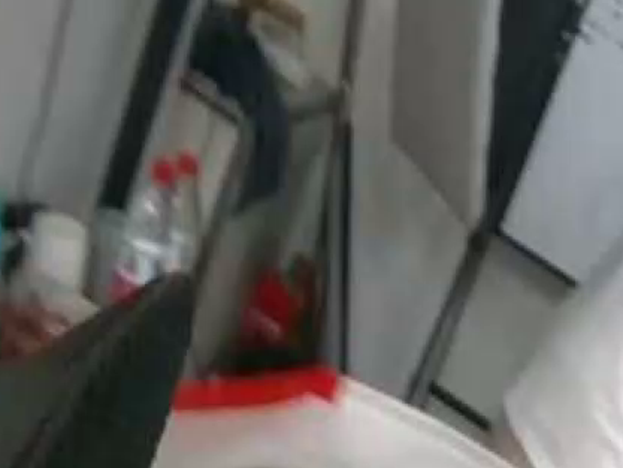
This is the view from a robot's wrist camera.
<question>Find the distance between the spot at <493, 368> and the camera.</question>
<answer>Estimated at 273.5 centimetres.</answer>
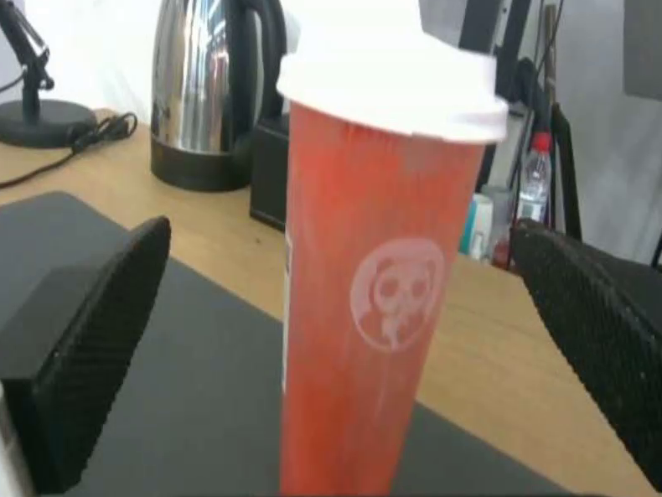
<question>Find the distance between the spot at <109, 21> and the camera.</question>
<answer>Estimated at 75.8 centimetres.</answer>
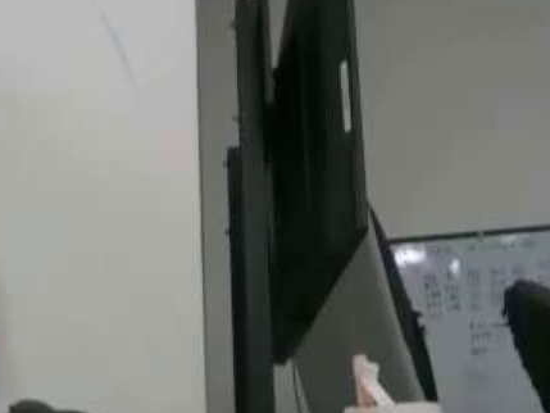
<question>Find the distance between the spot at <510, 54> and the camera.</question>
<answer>Estimated at 321.7 centimetres.</answer>
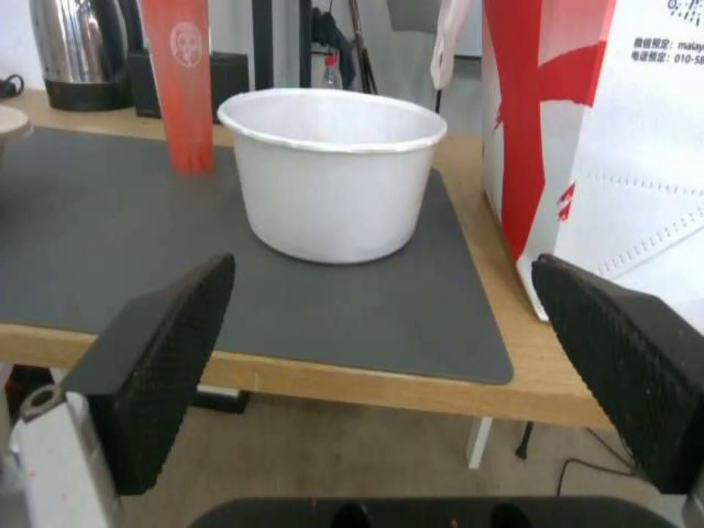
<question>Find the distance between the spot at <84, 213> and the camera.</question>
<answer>Estimated at 37.1 centimetres.</answer>
